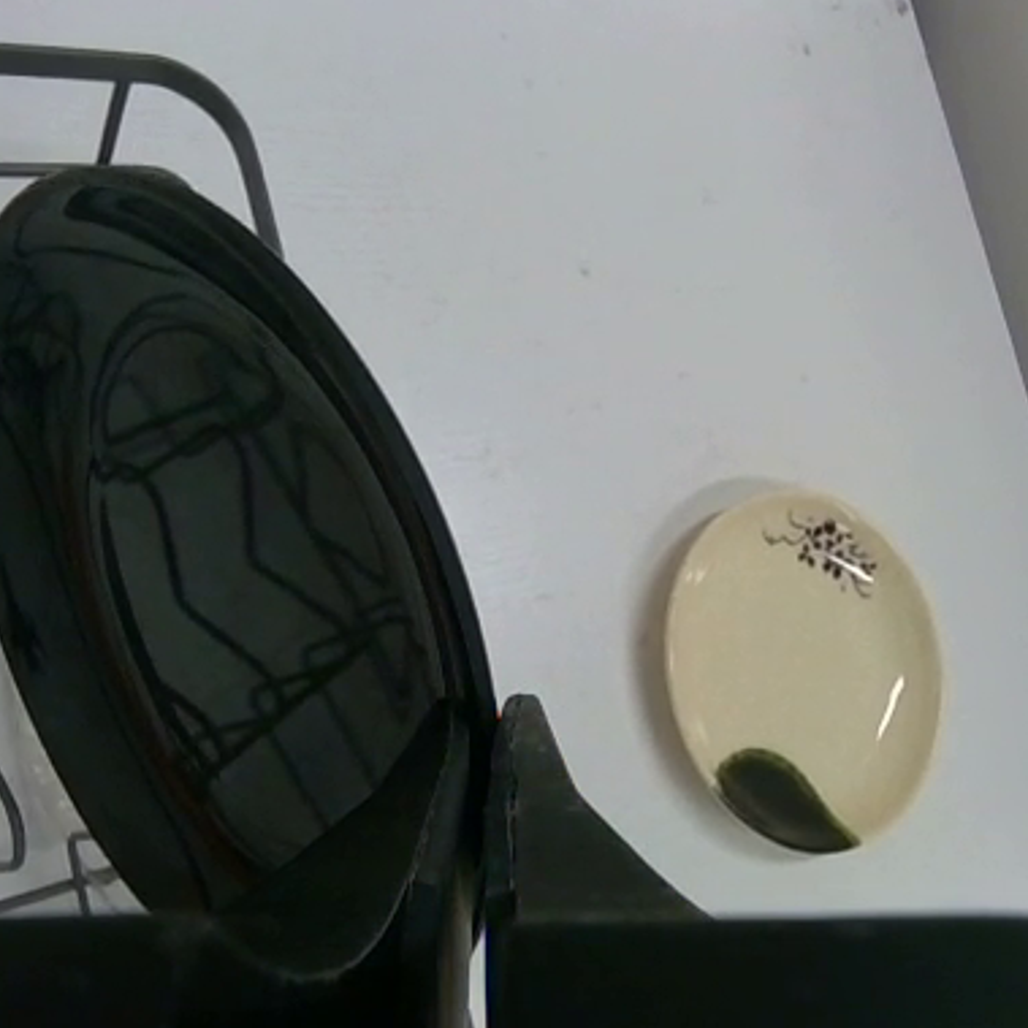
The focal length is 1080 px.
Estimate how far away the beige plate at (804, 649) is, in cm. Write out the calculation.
Actual size ≈ 15.0 cm
Opposite edges: (804, 495), (804, 850)
Apparent size = 850 − 495 = 355 px
Distance = focal length × actual size ÷ apparent size = 1080 × 15.0 ÷ 355 = 45.6 cm
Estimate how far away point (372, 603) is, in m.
0.158
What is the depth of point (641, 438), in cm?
44.5
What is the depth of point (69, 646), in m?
0.199
